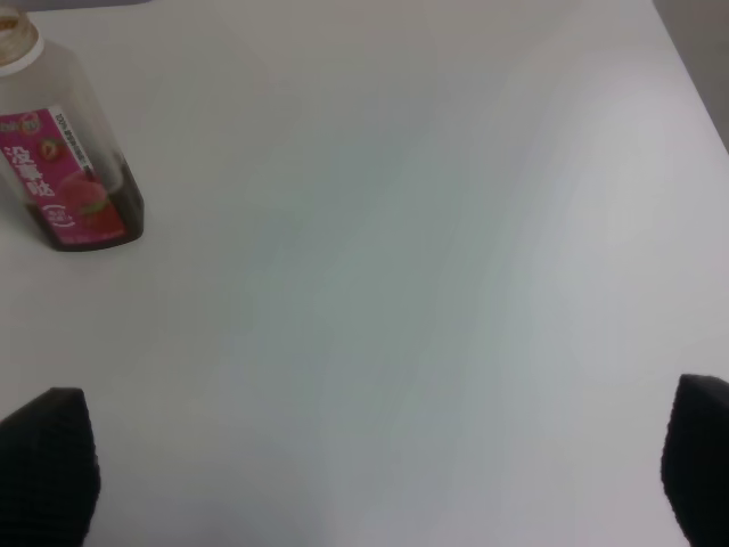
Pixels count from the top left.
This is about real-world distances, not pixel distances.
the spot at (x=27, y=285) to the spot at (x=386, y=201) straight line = 21.8cm
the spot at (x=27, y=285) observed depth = 40.4cm
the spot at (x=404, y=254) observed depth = 41.7cm
